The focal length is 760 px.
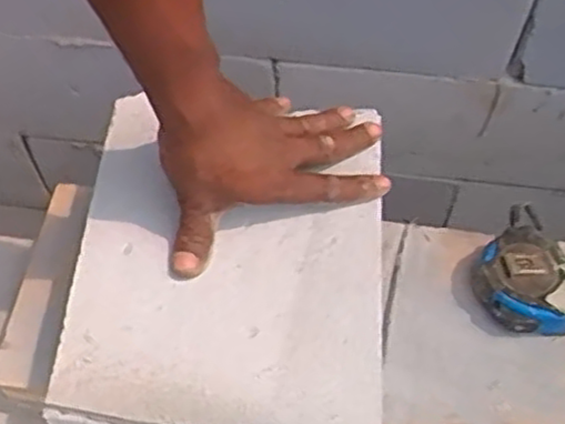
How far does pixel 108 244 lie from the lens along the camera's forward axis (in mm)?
510

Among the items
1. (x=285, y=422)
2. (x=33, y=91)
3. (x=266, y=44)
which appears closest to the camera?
(x=285, y=422)

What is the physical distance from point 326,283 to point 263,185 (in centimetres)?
7.7

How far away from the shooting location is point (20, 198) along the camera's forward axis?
4.136ft

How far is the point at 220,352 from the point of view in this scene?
0.469 metres

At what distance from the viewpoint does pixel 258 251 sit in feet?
1.659

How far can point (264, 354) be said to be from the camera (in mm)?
468

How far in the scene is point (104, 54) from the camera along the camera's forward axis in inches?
35.99

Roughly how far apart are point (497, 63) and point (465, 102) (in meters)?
0.062

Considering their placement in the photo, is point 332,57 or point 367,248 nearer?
point 367,248

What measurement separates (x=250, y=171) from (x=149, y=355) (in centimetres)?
12.9

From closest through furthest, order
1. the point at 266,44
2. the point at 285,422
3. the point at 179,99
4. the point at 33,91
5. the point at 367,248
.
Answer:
the point at 179,99, the point at 285,422, the point at 367,248, the point at 266,44, the point at 33,91

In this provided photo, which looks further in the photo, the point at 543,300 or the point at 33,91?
the point at 33,91

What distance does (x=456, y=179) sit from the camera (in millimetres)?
1017

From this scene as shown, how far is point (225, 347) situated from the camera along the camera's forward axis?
471 mm

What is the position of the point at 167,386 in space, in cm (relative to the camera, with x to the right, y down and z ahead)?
(-6.9, 10.4, 45.4)

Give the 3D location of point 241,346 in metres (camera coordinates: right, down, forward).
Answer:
(-0.025, 0.083, 0.471)

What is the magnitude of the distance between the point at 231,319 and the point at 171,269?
0.052 meters

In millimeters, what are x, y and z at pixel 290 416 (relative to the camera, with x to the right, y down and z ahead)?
(4, 119, 445)

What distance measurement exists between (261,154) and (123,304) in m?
0.131

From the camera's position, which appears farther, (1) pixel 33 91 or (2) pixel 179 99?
(1) pixel 33 91

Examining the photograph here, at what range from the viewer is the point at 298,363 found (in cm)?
46.6

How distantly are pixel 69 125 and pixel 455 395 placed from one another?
661 mm
